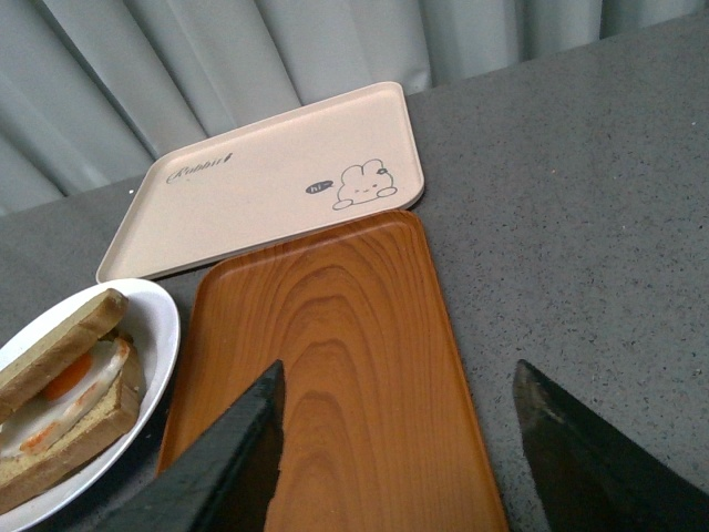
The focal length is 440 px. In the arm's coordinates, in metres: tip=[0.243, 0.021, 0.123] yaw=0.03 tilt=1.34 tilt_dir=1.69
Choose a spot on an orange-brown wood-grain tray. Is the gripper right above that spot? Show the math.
Orange-brown wood-grain tray: at (340, 302)
Spot straight below the gripper: below the image
Offset right in the image ≈ -0.080 m
Offset up in the image ≈ 0.186 m
Image right, in the arm's axes = (cos(yaw), sin(yaw)) = (cos(0.03), sin(0.03)) = (1.000, 0.030)
Image up, in the arm's axes = (-sin(yaw), cos(yaw)) = (-0.030, 1.000)
Move = offset right × image right + offset up × image up = -0.080 × (1.000, 0.030) + 0.186 × (-0.030, 1.000) = (-0.086, 0.184) m
Target = tip + move = (0.243, 0.021) + (-0.086, 0.184) = (0.157, 0.205) m
Length of the move = √((-0.086)² + 0.184²) = 0.203 m
Lined up (within 0.02 m)? 0.203 ≥ 0.02, so no
